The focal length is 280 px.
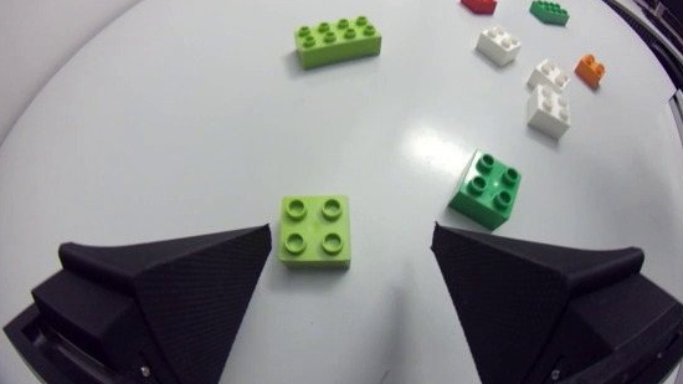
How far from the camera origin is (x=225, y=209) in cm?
14.9

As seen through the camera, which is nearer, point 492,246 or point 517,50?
point 492,246

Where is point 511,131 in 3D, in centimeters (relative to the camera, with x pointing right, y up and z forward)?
(12.1, 4.1, 17.2)

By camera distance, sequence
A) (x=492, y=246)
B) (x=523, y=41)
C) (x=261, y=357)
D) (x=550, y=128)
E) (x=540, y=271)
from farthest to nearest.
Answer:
1. (x=523, y=41)
2. (x=550, y=128)
3. (x=261, y=357)
4. (x=492, y=246)
5. (x=540, y=271)

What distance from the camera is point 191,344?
2.32 inches

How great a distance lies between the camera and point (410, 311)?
126 millimetres

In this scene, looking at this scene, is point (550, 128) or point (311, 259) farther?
point (550, 128)

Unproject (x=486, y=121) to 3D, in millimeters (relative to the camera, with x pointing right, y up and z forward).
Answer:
(102, 48, 176)

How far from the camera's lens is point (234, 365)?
4.44 inches

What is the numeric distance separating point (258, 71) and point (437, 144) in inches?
5.67

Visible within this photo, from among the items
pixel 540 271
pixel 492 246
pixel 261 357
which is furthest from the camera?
pixel 261 357

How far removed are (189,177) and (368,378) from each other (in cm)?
15.1

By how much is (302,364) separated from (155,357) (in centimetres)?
8.6

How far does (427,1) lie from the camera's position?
253mm

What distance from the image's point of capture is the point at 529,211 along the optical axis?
0.477 ft

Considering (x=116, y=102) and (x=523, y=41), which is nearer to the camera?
(x=116, y=102)

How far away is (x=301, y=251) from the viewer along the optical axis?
0.387 ft

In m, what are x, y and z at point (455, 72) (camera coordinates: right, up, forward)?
(0.091, 0.093, 0.198)

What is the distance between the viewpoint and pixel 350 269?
0.14 meters

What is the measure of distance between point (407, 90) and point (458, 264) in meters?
0.14

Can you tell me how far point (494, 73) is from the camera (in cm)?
19.9

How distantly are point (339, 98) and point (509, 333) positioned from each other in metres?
0.17

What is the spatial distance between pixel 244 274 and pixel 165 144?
0.13 metres
